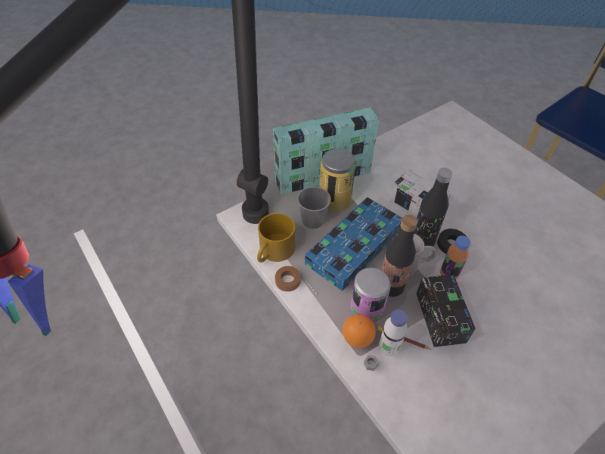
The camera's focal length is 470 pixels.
Input: what depth is the box at (353,243) at
A) 75.5 centimeters B) 110.8 centimeters C) 162.4 centimeters
Output: B) 110.8 centimeters
Input: Distance of the bottle at (401,256) from the lens?
A) 45.8 centimeters B) 94.9 centimeters
Output: B) 94.9 centimeters
Input: Depth reading at the jar at (338,177)?
A) 55.1 centimeters B) 13.2 centimeters C) 27.0 centimeters D) 112.4 centimeters
Output: D) 112.4 centimeters
Input: Taking depth into account, what's the distance between the jar at (338,177) and the box at (353,243)?
A) 16.2 centimeters B) 27.5 centimeters
Output: A) 16.2 centimeters
